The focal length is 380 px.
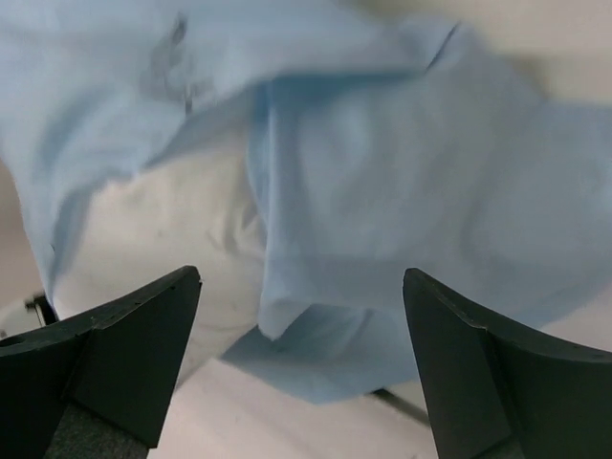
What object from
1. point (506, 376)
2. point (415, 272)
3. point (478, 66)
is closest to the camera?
point (506, 376)

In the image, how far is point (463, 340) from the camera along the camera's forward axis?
0.090 meters

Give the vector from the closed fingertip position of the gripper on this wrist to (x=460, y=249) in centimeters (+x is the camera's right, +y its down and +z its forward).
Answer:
(9.9, -0.5, 9.0)

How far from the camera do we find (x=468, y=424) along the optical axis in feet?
0.284

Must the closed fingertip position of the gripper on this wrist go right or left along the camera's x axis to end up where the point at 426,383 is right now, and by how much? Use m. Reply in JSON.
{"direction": "right", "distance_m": 0.042}

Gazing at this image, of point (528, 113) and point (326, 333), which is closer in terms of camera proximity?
point (528, 113)

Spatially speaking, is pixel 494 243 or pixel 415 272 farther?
pixel 494 243

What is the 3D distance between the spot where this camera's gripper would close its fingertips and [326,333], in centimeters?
24.1

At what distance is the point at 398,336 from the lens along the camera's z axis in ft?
1.061

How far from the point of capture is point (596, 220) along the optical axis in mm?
217

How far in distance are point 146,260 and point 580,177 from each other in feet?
0.833

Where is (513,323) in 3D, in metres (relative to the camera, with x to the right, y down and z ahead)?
(0.046, 0.023, 0.087)

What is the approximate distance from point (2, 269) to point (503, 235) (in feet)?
2.768

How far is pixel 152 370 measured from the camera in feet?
0.352

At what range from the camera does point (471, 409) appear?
3.34 inches

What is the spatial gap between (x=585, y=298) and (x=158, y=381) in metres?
0.248

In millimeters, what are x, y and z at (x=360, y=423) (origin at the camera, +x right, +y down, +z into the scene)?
(45, 194, 369)

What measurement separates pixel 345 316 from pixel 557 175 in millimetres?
210

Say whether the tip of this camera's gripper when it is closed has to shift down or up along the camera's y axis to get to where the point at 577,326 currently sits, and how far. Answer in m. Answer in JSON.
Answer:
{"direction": "down", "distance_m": 0.045}

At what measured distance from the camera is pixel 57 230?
0.223 m

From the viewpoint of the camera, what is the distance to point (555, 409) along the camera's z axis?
0.184 feet

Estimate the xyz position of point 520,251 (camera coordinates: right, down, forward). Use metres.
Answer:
(0.130, 0.015, 0.235)

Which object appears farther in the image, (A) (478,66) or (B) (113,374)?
(A) (478,66)

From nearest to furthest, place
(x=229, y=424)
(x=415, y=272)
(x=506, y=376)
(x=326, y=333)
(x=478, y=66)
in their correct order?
(x=506, y=376) → (x=415, y=272) → (x=478, y=66) → (x=326, y=333) → (x=229, y=424)

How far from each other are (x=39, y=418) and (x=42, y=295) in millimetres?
509

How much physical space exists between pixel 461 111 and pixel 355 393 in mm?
278

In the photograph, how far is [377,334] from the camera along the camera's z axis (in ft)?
1.104
